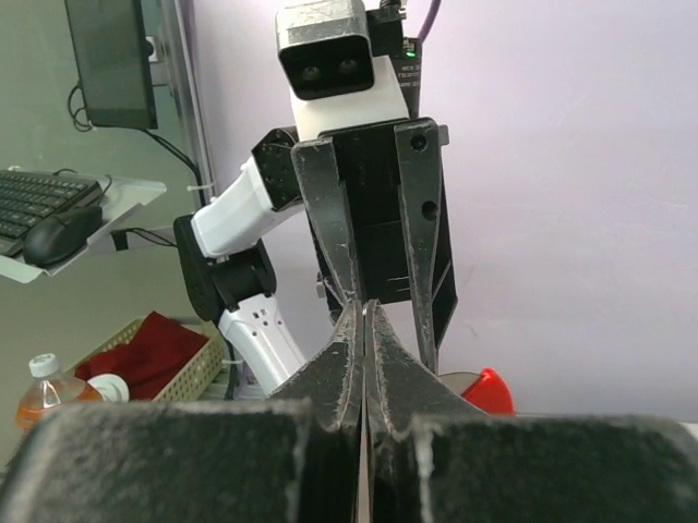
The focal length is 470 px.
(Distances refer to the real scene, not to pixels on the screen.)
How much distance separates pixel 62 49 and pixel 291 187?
2.283 ft

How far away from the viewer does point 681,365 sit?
0.729 metres

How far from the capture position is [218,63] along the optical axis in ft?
2.272

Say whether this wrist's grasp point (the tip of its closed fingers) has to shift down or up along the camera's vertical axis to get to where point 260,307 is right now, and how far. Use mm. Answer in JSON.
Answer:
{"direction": "down", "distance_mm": 36}

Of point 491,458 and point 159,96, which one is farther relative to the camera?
point 159,96

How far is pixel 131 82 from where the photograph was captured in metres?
0.580

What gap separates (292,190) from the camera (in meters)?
0.369

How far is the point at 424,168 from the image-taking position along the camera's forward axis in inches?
8.69

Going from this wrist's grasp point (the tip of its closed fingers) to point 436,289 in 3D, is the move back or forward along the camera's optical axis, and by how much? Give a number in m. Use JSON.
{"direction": "forward", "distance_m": 0.078}

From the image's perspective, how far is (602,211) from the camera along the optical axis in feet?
2.194

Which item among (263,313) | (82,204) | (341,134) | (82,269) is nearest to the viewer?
(341,134)

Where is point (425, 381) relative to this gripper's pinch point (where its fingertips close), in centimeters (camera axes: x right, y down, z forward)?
(0.9, 0.5, -6.3)

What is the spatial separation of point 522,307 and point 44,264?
2.151ft

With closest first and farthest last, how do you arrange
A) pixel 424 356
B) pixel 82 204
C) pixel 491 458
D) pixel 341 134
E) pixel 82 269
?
pixel 491 458 < pixel 424 356 < pixel 341 134 < pixel 82 204 < pixel 82 269

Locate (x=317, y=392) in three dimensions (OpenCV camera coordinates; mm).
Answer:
(-5, 23, 81)

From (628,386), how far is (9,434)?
3.387ft

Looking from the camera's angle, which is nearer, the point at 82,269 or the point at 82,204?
the point at 82,204

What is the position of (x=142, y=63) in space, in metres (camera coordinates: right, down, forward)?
(-0.236, -0.227, 0.546)

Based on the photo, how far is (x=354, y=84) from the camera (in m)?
0.232

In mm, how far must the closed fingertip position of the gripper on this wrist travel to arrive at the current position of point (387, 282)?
109

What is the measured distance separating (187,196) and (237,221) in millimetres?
343

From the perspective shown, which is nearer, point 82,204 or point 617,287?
point 82,204

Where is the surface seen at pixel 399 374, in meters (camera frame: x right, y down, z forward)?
(0.010, 0.022, 0.090)

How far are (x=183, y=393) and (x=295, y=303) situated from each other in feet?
0.774

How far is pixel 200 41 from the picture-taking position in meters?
0.686

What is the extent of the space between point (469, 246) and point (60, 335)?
3.129 feet

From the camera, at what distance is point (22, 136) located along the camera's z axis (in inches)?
35.34
